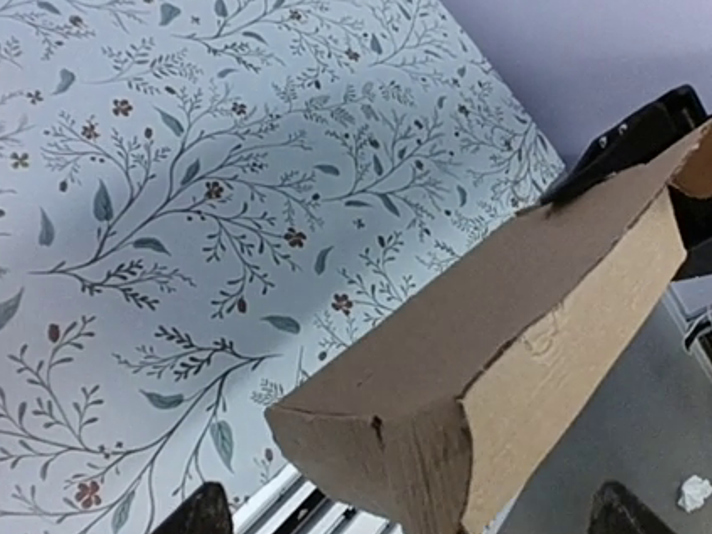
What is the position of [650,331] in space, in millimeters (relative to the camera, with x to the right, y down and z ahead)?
(408, 96, 726)

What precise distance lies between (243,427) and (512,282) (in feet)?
0.72

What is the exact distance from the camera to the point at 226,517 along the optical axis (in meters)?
0.10

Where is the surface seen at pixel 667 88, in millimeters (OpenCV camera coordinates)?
(424, -240, 676)

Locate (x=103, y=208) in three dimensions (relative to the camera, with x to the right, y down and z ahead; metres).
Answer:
(-0.172, -0.037, 0.364)

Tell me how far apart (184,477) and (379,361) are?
0.19 metres

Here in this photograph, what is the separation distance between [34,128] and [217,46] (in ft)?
0.63

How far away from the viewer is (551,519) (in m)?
0.48

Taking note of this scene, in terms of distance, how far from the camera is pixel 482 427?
161 mm

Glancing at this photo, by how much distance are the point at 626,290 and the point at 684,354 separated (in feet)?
2.26

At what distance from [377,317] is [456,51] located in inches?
17.17

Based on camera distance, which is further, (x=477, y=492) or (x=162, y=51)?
(x=162, y=51)

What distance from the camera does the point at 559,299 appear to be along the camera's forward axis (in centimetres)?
18.5

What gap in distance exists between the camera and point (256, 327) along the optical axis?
39.8 cm

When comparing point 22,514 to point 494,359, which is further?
point 22,514

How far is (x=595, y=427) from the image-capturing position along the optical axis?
56.8 centimetres

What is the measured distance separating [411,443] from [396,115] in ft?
1.57

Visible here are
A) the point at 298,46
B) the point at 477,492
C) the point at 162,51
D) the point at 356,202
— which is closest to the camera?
the point at 477,492

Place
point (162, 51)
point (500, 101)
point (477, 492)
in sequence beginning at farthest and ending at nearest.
point (500, 101) → point (162, 51) → point (477, 492)

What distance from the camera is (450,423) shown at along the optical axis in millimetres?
157

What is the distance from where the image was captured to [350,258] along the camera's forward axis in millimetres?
473

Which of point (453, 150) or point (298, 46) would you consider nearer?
point (298, 46)

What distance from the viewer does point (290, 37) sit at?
0.54 meters
